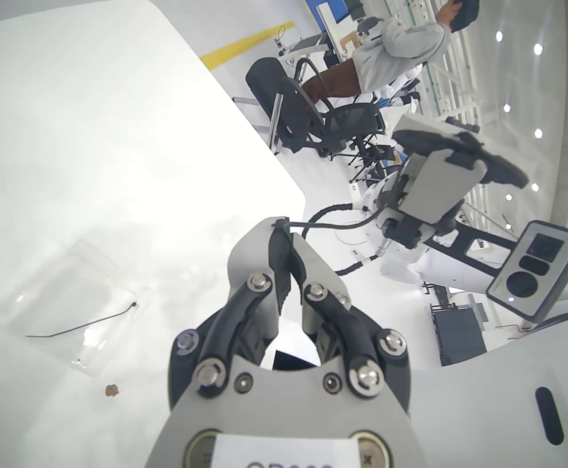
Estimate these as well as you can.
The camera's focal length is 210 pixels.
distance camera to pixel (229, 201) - 16.5 inches
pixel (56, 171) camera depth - 8.6 inches
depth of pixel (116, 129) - 11.1 inches
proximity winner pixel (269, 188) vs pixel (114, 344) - pixel (114, 344)
